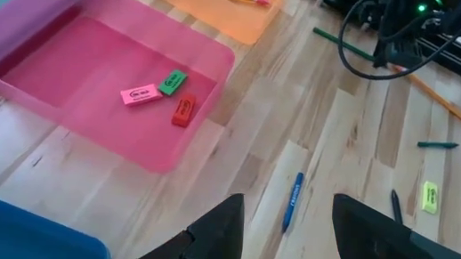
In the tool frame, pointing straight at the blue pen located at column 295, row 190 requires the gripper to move down.
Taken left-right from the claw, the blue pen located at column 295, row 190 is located 1.1 inches to the right.
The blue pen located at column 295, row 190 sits 15.6 inches from the camera.
